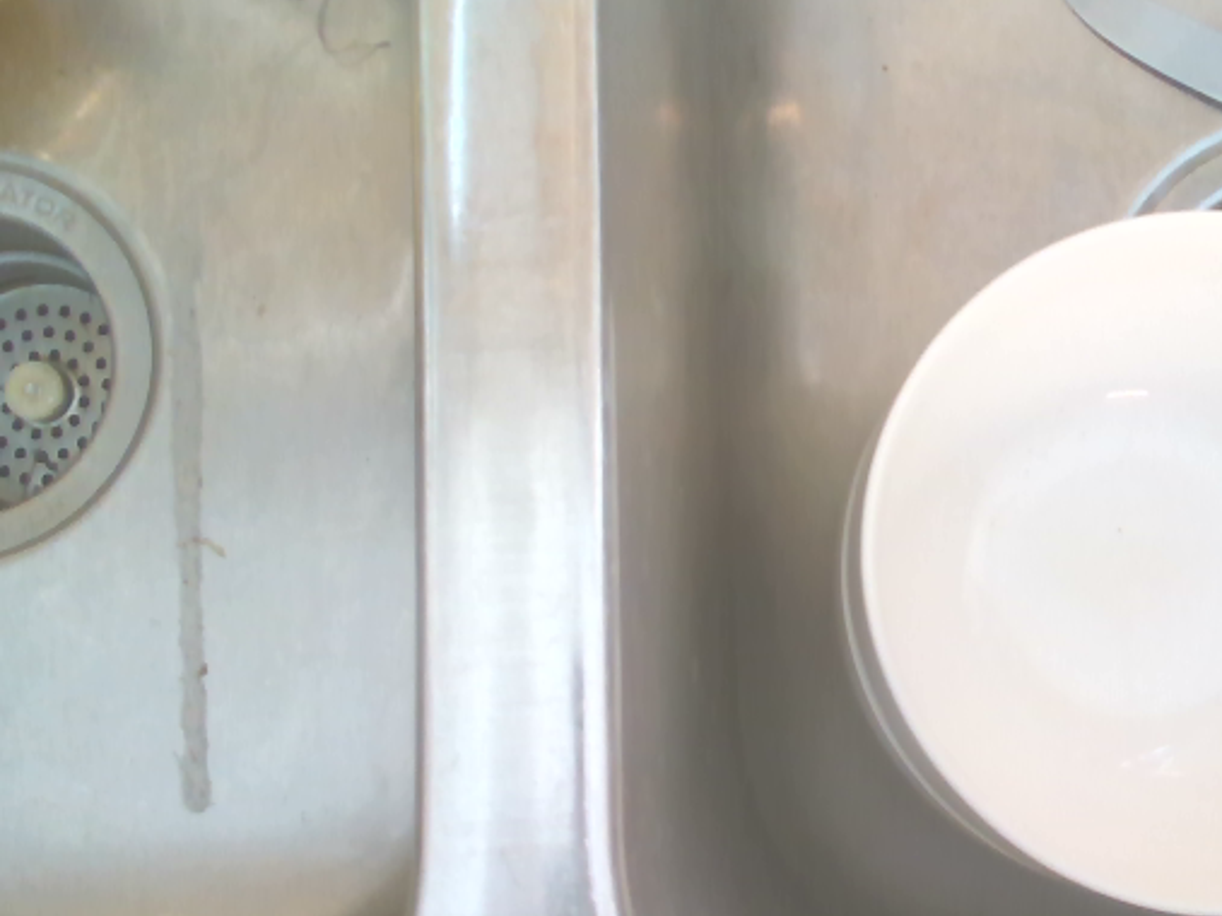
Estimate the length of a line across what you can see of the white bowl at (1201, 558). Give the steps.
Actual size ≈ 14.8 cm
Edge pixels: (1200, 213), (1200, 914)
Size in the image = 914 - 213 = 701 px
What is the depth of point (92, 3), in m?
0.423
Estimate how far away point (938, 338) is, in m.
0.318
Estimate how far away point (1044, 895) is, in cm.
40.3
